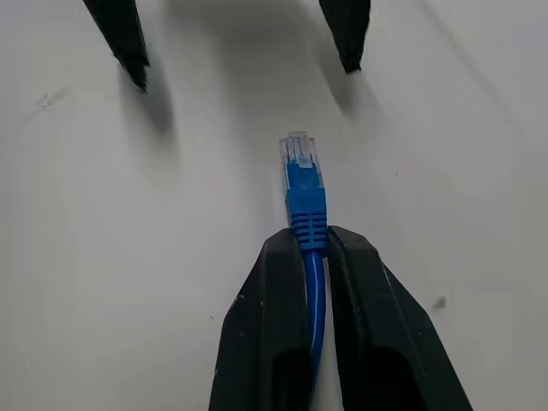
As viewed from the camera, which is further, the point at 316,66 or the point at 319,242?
the point at 316,66

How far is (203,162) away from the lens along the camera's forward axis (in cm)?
12.2

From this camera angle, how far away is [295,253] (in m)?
0.078

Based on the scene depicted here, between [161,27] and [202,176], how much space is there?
0.076 m

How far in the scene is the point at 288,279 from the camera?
7.0 centimetres

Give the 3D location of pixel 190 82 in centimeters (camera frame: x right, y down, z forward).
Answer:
(-3.2, -4.8, 13.9)

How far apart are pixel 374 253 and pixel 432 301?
0.134 feet

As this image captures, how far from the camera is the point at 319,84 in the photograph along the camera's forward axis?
0.144 metres

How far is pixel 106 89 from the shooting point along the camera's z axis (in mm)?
135

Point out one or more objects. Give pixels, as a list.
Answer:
- cable [305,202]

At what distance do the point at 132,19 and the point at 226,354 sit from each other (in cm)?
10.5

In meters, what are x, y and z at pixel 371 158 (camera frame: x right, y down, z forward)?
(0.035, -0.017, 0.129)

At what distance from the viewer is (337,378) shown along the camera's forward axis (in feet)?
0.300

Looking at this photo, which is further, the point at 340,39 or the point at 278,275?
the point at 340,39

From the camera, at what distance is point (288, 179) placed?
0.103 m

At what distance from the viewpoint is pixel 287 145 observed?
12.5 cm

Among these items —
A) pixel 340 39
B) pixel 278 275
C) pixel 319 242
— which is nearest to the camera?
pixel 278 275
